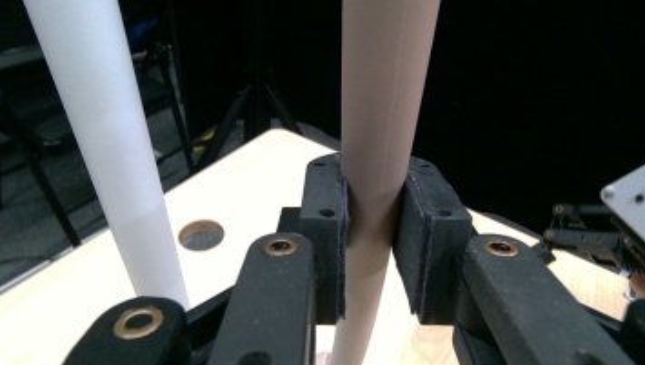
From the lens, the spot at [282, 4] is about 55.6 in away.
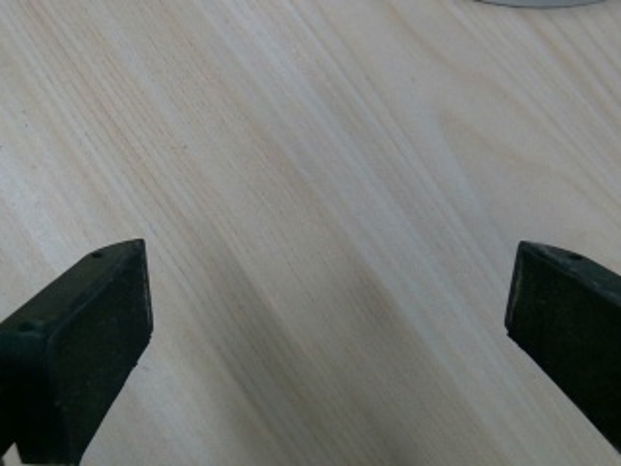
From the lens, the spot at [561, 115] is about 6.0 in away.
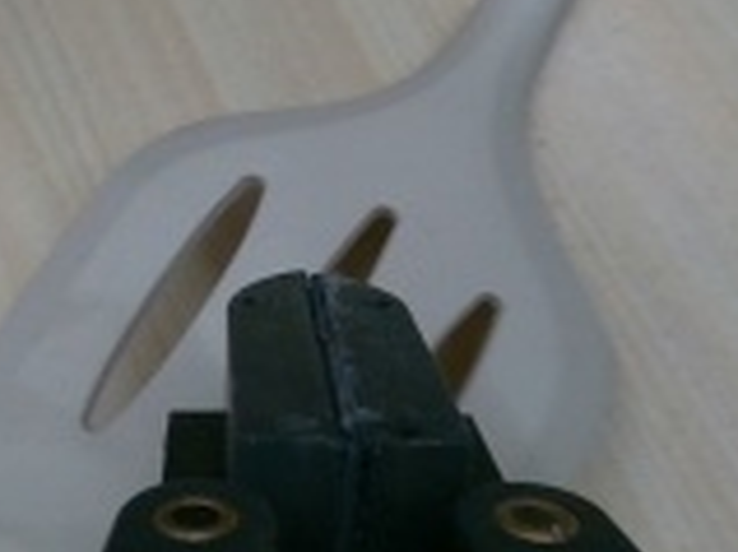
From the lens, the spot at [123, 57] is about 7.2 in away.
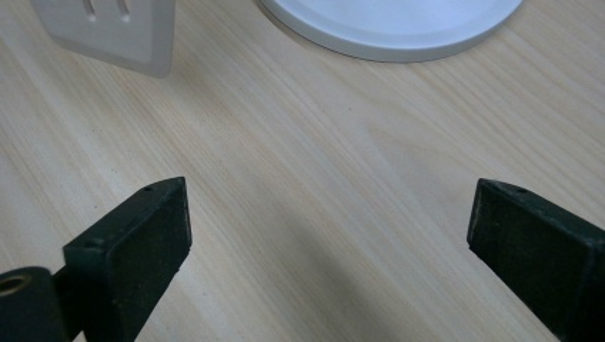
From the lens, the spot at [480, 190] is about 3.6 in away.
